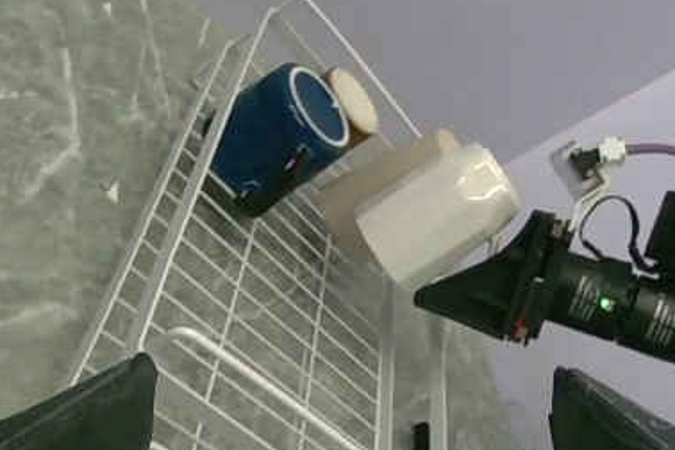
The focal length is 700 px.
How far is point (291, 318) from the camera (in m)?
0.625
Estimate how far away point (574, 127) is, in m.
1.020
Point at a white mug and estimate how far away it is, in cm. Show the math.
Location: (427, 220)
Edges: (375, 257), (503, 172)
Size in pixels = √((503 - 375)² + (257 - 172)²) = 154 px
Real size ≈ 11.5 cm
Depth = focal length · real size / size in pixels = 700 · 11.5 / 154 = 52.3 cm
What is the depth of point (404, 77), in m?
0.871
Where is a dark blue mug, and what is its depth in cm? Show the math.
Location: (284, 131)
Edges: (218, 176), (333, 94)
Size in pixels = √((333 - 218)² + (176 - 94)²) = 141 px
Real size ≈ 11.2 cm
Depth = focal length · real size / size in pixels = 700 · 11.2 / 141 = 55.6 cm
